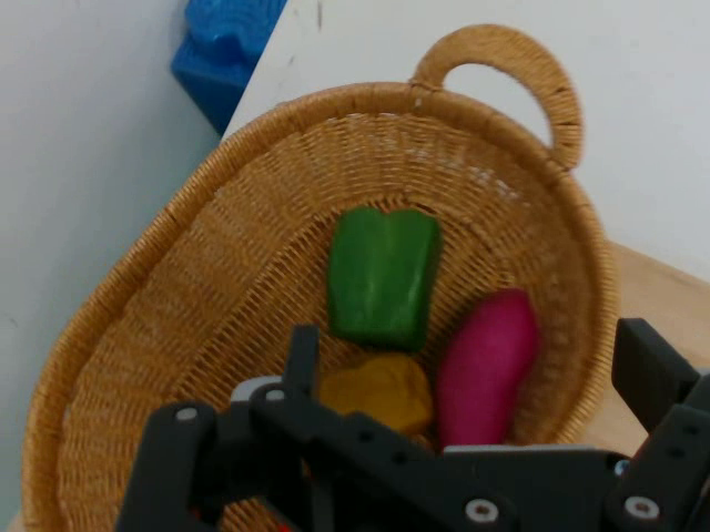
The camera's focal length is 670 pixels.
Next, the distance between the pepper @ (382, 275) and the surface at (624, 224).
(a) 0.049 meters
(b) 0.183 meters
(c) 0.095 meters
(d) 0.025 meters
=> (b) 0.183 meters
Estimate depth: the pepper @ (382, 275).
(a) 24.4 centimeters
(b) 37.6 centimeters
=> (b) 37.6 centimeters
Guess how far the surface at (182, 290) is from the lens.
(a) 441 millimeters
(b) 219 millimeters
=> (a) 441 millimeters
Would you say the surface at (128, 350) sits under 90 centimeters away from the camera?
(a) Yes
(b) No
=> (a) Yes
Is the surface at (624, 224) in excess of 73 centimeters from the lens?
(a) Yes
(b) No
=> (b) No
